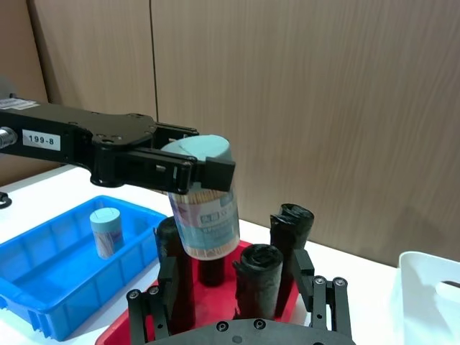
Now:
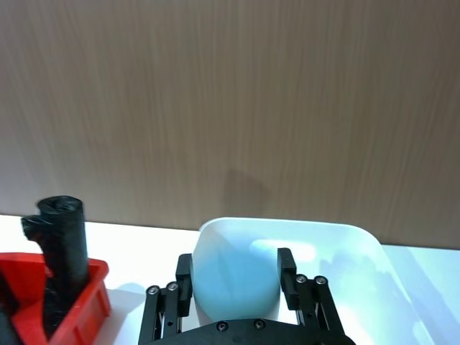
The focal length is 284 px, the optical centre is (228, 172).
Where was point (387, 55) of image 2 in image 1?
out of view
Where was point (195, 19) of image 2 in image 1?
[416, 78]
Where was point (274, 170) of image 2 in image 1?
[457, 217]
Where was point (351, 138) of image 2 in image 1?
out of view
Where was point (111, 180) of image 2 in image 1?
[288, 194]
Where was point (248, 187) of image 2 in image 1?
[422, 227]
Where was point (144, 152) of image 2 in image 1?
[328, 177]
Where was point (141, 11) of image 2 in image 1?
[366, 67]
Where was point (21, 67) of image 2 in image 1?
[249, 97]
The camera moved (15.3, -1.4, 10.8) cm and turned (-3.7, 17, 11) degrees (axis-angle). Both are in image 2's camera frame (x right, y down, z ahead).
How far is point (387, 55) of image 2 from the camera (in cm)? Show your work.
Match in image 1: out of view, so can't triangulate
Estimated depth ≈ 33.4 cm
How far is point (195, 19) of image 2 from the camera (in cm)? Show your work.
Match in image 1: (416, 78)
Lens distortion: small
Without the rotation = (416, 78) rotated by (3.7, -17, -11) degrees = (296, 47)
Parallax in x = 296 - 195 = 101 px
Pixels from centre = 296 - 228 = 68 px
Depth = (focal length × move right - pixels from centre × move ahead) / parallax = (284 × 15.3 - 68 × 10.8) / 101 = (4345.2 - 734.4) / 101 = 3610.8 / 101 = 35.8 cm
